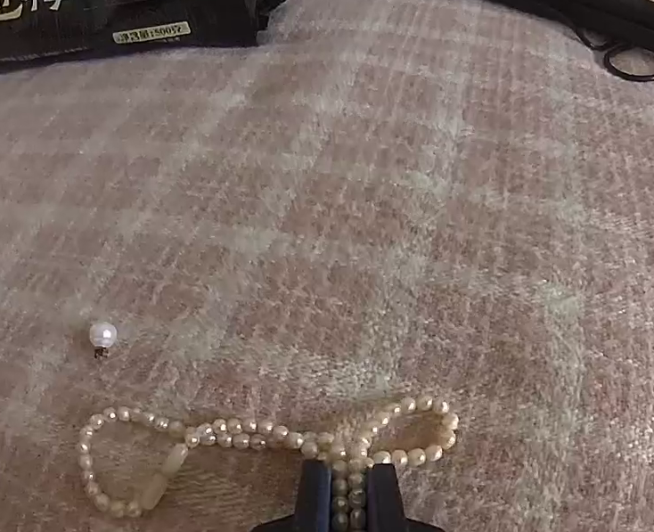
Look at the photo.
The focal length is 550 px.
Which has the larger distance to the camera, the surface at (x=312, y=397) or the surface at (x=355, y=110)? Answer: The surface at (x=355, y=110).
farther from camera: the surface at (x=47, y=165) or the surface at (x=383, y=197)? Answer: The surface at (x=47, y=165).
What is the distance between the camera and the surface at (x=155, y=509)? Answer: 12 centimetres.
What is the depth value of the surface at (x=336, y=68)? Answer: 25 centimetres.
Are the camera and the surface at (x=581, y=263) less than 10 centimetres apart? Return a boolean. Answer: False
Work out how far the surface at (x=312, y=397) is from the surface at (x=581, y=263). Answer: 9 centimetres.
